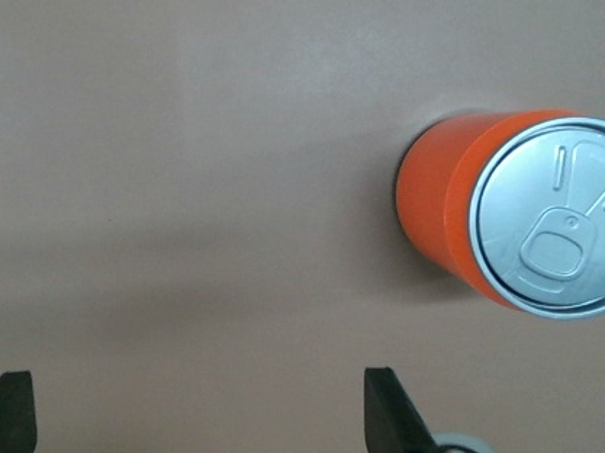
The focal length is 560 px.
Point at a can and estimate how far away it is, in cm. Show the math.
Position in the image: (541, 206)
Edge pixels: (504, 304), (565, 110)
Span in pixels = sqrt((565 - 504)**2 + (304 - 110)**2) = 203 px
True span ~ 16.6 cm
Distance = focal length * true span / span in pixels = 560 * 16.6 / 203 = 45.8 cm
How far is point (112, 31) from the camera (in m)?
0.65
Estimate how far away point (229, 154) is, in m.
0.66
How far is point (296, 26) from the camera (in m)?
0.64
